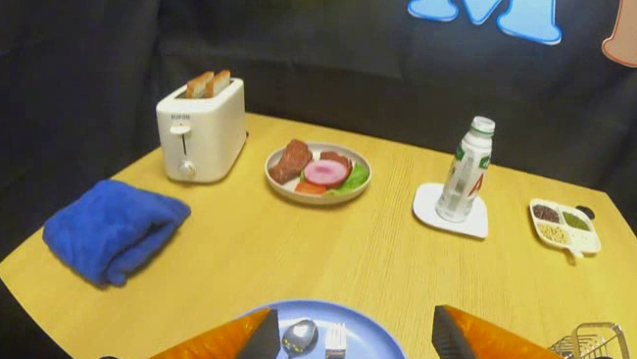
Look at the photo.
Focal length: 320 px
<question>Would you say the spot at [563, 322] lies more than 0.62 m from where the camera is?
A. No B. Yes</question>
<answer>A</answer>
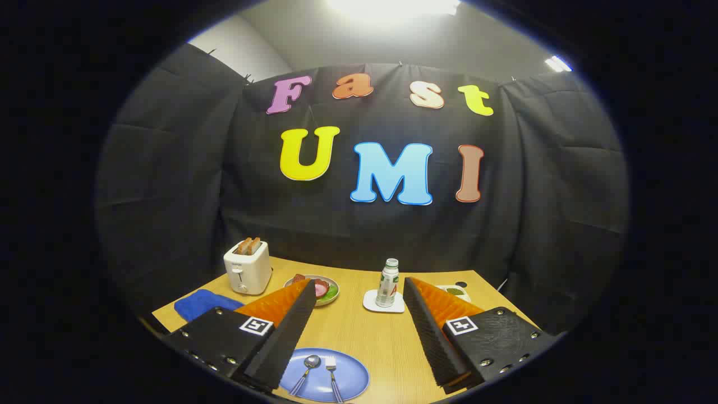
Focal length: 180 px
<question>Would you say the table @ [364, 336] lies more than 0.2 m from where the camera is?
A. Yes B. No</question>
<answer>A</answer>
